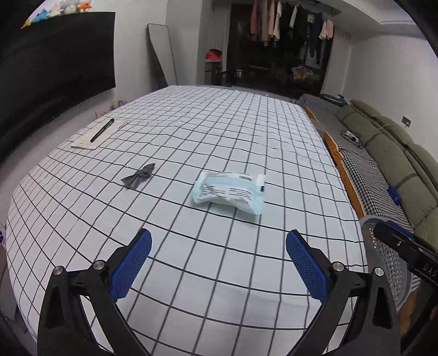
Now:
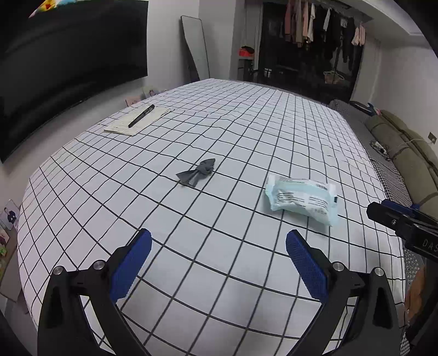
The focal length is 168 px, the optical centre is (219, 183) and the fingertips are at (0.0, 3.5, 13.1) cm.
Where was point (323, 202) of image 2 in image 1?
[244, 192]
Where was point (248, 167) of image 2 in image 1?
[184, 167]
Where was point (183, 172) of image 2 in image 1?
[126, 177]
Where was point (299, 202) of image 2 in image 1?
[219, 194]
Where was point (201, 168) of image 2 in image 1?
[140, 172]
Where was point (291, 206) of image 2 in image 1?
[213, 198]
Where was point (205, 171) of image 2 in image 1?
[144, 174]
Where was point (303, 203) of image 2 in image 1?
[224, 194]
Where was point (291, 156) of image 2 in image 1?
[230, 153]
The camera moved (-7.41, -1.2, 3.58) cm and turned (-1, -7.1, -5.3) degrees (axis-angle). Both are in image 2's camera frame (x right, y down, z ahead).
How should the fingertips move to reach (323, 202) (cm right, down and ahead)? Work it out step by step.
In image 1: (244, 192)
Lens distortion: too large to triangulate
Depth by eye ≈ 19.1 cm
Right of the camera ≈ 13.7 cm
Down from the camera ≈ 2.5 cm
Offset = (right, down, depth) - fingertips = (13.7, 2.5, 19.1) - (0.0, 3.5, 13.1) = (13.7, -1.0, 6.0) cm
Between the fingers? no
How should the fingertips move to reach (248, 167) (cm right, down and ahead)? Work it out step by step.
In image 1: (184, 167)
Lens distortion: small
Corrected for the turn = (184, 167) rotated by (1, 7.1, 5.3) degrees = (207, 162)
Shift in x = 207 - 248 = -41 px
Pixels from centre = 207 - 219 = -12 px
Depth = (focal length * move right - pixels from centre * move ahead) / shift = (168 * (-7.41) - (-12) * 3.58) / (-41) = (-1244.88 - (-42.96)) / (-41) = -1201.92 / (-41) = 29.3 cm
Right of the camera = (x - centre x) * depth / focal length = (248 - 219) * 29.3 / 168 = 5.1 cm
Down from the camera = (y - centre y) * depth / focal length = (167 - 183) * 29.3 / 168 = -2.8 cm
Offset = (right, down, depth) - fingertips = (5.1, -2.8, 29.3) - (0.0, 3.5, 13.1) = (5.1, -6.3, 16.2) cm
Between the fingers? no
